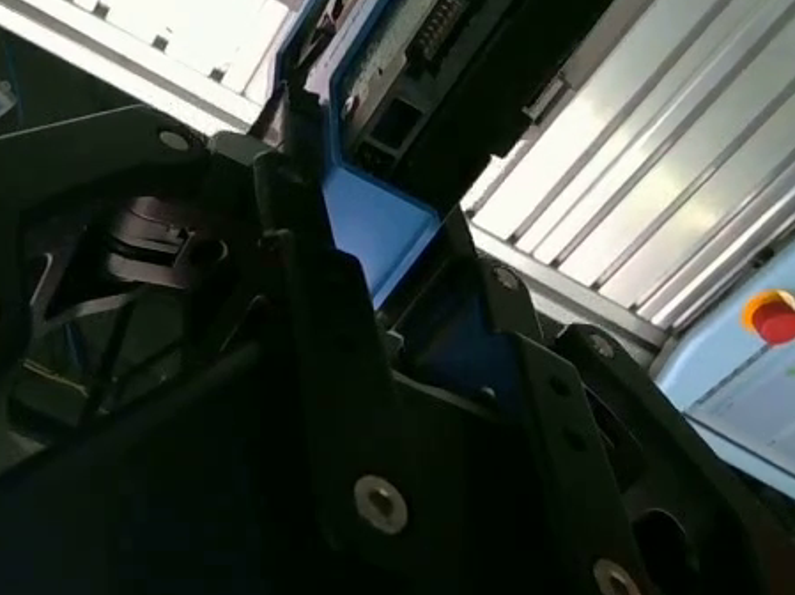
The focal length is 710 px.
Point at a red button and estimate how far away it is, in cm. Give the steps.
Location: (779, 324)
Edge pixels: (761, 306), (794, 339)
Size in the image = √((794 - 761)² + (339 - 306)²) = 47 px
True size ≈ 3.0 cm
Distance = focal length × true size / size in the image = 710 × 3.0 / 47 = 45.3 cm
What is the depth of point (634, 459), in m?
0.102
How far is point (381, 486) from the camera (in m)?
0.066
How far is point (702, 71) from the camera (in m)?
0.443
